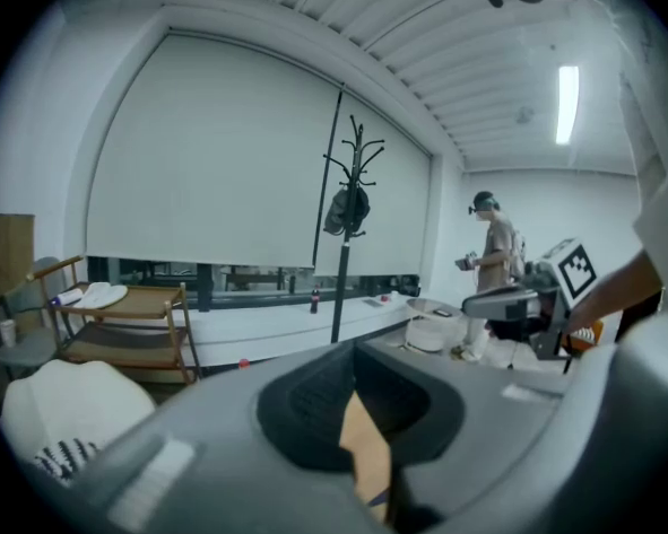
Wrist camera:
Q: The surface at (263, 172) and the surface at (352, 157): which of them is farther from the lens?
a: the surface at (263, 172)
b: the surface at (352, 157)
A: b: the surface at (352, 157)
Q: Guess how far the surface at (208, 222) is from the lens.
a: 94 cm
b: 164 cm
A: a: 94 cm
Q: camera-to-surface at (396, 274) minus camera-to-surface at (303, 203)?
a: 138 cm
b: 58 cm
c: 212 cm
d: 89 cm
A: d: 89 cm
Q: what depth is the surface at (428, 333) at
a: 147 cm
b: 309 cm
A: a: 147 cm
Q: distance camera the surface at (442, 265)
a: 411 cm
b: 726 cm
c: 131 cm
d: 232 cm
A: d: 232 cm
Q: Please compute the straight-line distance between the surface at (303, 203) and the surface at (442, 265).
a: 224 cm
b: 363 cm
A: a: 224 cm
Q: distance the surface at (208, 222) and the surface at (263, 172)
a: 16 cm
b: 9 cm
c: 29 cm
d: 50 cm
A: d: 50 cm
